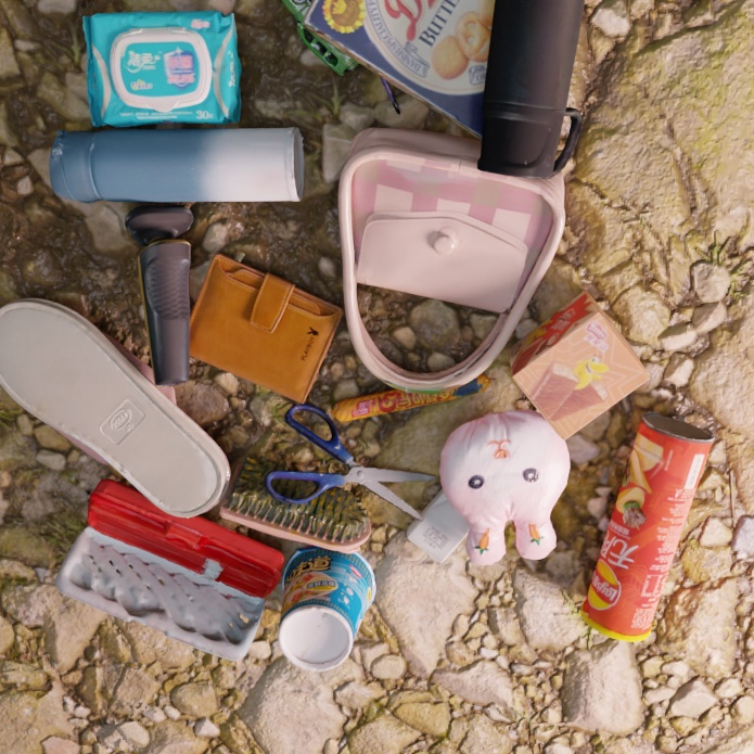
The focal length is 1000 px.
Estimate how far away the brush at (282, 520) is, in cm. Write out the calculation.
Opposite edges: (230, 485), (370, 533)
True size parallel to the image plane: about 14.6 cm
Size in pixels = sqrt((370 - 230)^2 + (533 - 485)^2) = 148 px
Depth = focal length * true size / size in pixels = 1000 * 14.6 / 148 = 98.6 cm
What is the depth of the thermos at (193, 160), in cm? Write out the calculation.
Opposite edges: (50, 165), (302, 165)
True size parallel to the image plane: about 22.2 cm
Size in pixels = 302 - 50 = 252 px
Depth = focal length * true size / size in pixels = 1000 * 22.2 / 252 = 88.1 cm
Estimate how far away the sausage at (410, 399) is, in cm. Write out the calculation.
Opposite edges: (330, 413), (491, 380)
True size parallel to the image plane: about 15.6 cm
Size in pixels = sqrt((491 - 330)^2 + (413 - 380)^2) = 164 px
Depth = focal length * true size / size in pixels = 1000 * 15.6 / 164 = 95.1 cm
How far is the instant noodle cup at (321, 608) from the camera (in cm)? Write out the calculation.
Opposite edges: (323, 548), (323, 671)
True size parallel to the image plane: about 12.0 cm
Size in pixels = 671 - 548 = 123 px
Depth = focal length * true size / size in pixels = 1000 * 12.0 / 123 = 97.6 cm
